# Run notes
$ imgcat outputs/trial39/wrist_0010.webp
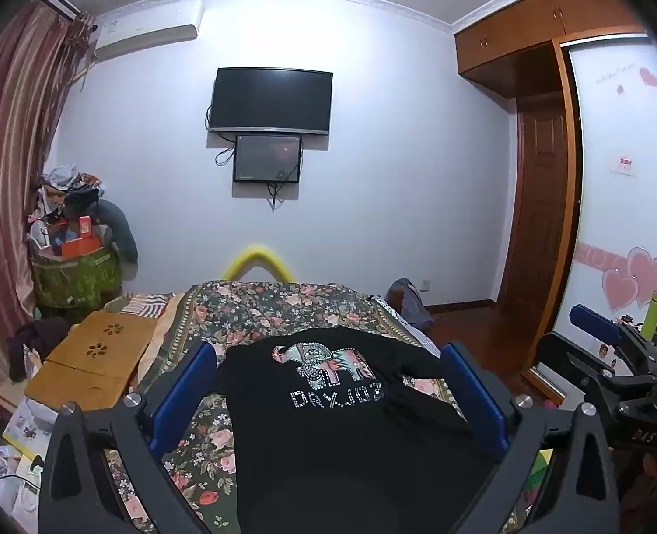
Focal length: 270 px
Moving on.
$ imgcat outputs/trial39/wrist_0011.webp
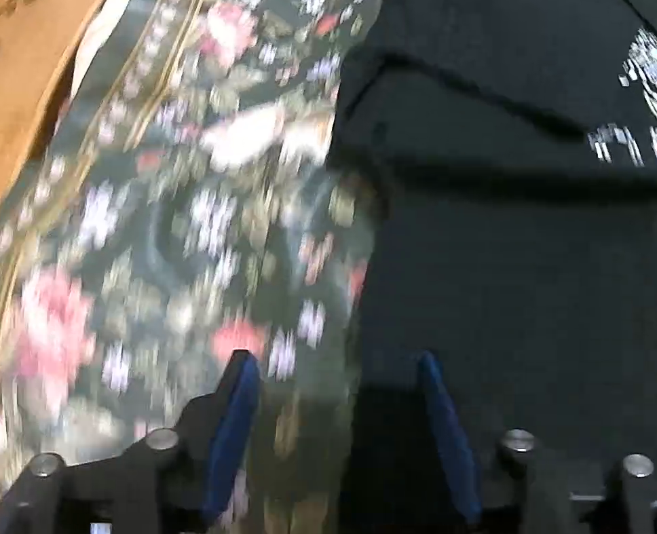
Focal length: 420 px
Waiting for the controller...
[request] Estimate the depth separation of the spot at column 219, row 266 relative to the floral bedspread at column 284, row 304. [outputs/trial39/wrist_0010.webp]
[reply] Approximately 69.7 centimeters
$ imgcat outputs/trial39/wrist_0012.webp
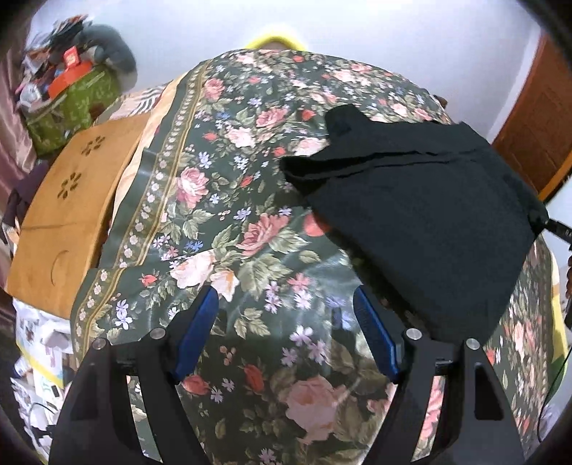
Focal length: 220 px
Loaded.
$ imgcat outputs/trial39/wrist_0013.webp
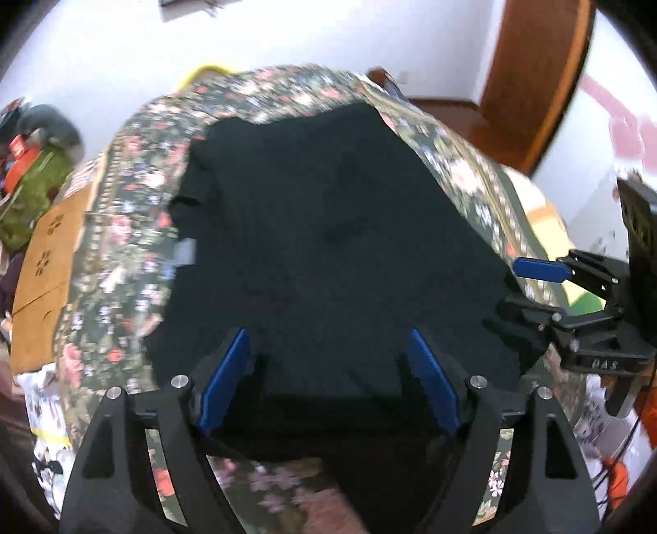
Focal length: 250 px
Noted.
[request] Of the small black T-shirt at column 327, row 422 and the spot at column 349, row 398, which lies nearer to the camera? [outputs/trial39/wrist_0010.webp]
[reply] The small black T-shirt at column 327, row 422
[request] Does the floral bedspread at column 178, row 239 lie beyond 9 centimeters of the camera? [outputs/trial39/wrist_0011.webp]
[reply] Yes
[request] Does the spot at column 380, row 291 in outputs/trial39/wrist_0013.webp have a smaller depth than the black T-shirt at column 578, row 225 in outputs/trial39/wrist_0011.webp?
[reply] No
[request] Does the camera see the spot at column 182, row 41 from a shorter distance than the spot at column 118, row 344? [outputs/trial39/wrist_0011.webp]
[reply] No
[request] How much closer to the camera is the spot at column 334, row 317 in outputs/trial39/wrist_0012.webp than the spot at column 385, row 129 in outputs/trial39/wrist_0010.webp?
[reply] 149.9 centimeters
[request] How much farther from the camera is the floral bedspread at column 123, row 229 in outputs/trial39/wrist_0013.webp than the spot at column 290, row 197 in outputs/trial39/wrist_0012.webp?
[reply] 11.2 centimeters
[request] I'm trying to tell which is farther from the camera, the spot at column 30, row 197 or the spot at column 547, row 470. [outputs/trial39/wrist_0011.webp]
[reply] The spot at column 30, row 197
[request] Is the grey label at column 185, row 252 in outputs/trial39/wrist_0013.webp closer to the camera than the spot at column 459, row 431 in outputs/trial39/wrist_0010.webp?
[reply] Yes
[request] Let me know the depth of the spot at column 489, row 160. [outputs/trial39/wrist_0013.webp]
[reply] Approximately 31.7 centimeters
